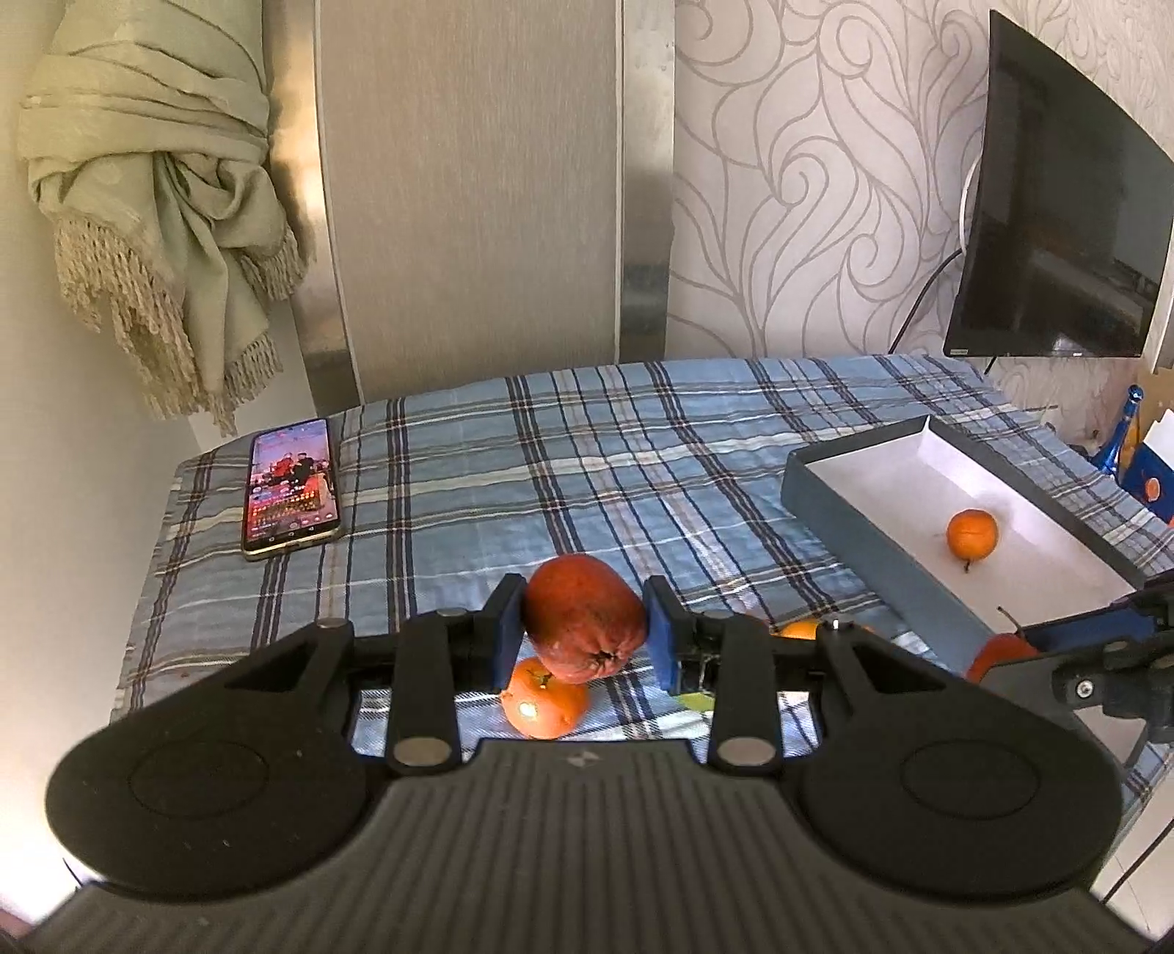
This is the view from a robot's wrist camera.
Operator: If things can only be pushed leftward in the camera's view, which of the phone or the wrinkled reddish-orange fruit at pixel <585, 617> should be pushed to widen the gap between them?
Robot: The phone
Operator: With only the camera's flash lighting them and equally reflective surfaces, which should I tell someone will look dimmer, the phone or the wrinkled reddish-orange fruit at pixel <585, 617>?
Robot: The phone
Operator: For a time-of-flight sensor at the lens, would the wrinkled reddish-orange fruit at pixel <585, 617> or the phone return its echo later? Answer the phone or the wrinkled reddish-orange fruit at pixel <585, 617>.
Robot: The phone
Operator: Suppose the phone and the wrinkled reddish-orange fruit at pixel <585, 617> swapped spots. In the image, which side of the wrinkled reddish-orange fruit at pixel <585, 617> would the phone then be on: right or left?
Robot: Right
